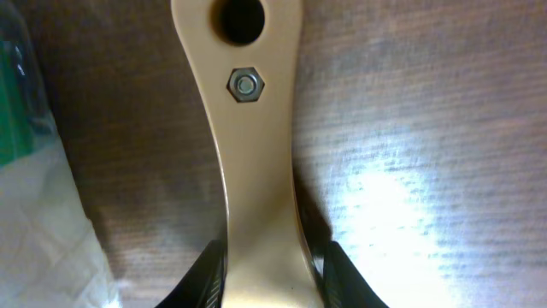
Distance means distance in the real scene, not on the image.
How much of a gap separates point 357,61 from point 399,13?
0.01 meters

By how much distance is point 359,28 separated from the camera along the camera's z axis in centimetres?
7.0

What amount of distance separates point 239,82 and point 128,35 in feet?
0.10

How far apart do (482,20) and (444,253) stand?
77 mm

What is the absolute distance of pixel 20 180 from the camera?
63 millimetres

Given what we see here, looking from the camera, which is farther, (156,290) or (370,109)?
(156,290)

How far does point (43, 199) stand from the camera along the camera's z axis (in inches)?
2.70

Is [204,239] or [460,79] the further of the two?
[204,239]

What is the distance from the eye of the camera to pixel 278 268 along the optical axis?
0.263 ft

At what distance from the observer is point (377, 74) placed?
0.244ft

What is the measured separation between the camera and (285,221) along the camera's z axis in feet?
0.26

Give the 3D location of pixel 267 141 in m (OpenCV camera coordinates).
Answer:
(-0.001, -0.003, 0.073)

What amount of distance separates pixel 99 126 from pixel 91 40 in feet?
0.08

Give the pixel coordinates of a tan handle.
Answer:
(255,171)

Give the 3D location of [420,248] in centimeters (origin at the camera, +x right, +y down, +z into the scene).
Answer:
(5.4, 3.4, 9.9)

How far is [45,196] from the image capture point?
0.229 ft

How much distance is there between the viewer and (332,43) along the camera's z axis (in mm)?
71

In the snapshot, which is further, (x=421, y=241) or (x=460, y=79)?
(x=421, y=241)
